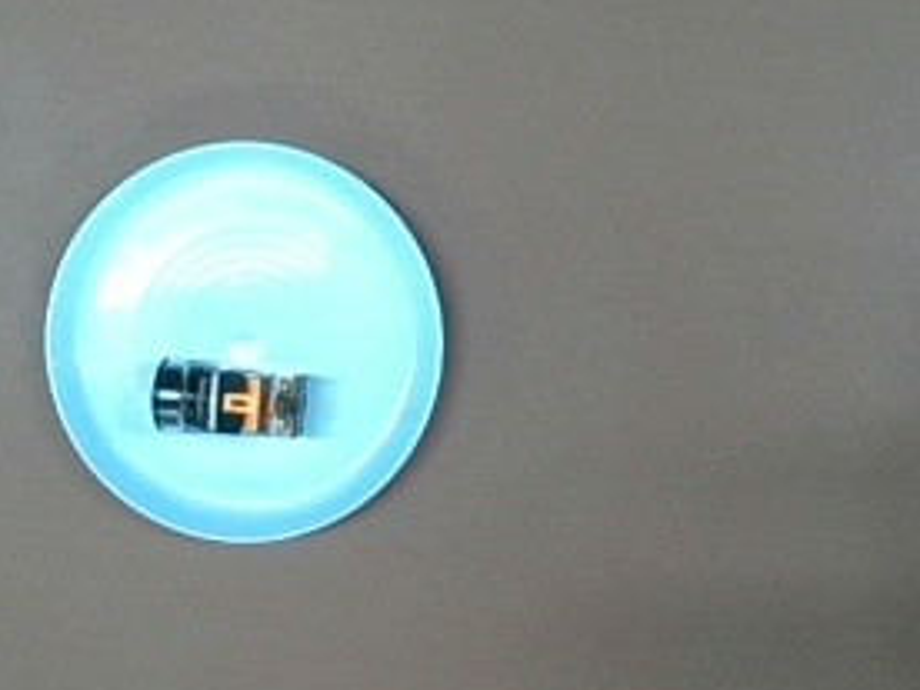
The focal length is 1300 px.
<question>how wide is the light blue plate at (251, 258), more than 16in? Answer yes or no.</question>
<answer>no</answer>
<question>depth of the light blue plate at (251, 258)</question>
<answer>60.7cm</answer>
